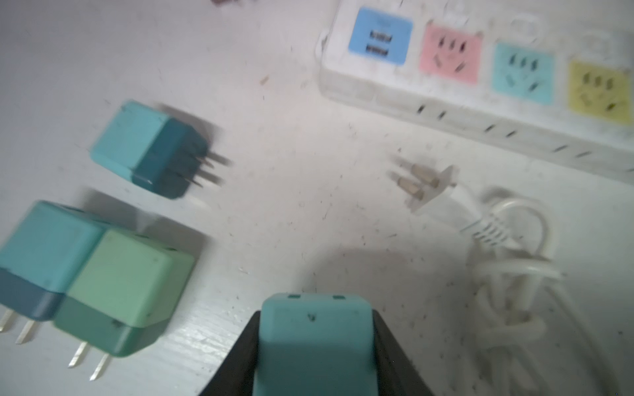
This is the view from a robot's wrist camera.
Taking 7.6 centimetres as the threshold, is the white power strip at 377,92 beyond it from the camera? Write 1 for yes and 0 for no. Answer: 1
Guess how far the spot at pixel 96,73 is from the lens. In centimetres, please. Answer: 16.4 centimetres
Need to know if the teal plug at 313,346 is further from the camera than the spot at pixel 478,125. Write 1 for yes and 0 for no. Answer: 0
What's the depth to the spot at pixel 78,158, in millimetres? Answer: 148 millimetres
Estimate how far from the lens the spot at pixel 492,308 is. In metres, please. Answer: 0.112 metres
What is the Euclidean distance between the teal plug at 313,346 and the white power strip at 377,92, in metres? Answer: 0.128 metres
